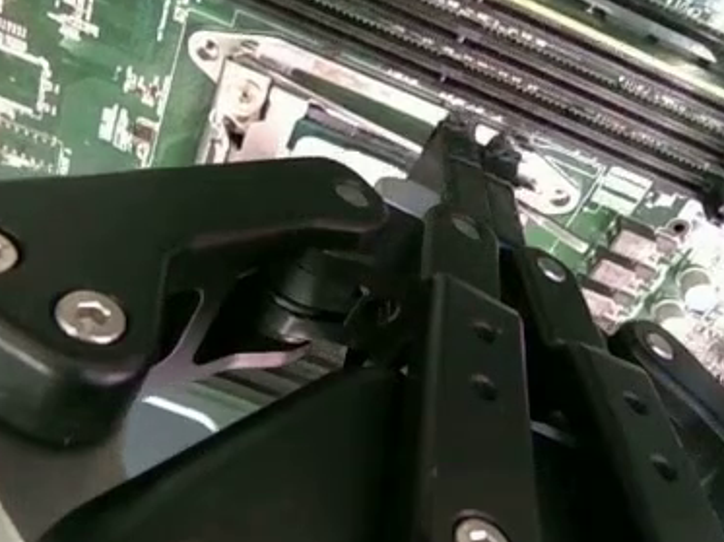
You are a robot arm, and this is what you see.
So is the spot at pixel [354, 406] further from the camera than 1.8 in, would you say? yes
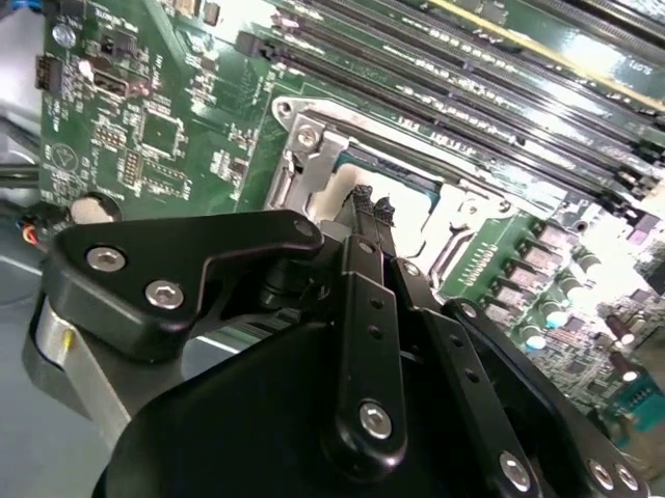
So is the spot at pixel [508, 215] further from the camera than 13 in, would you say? no
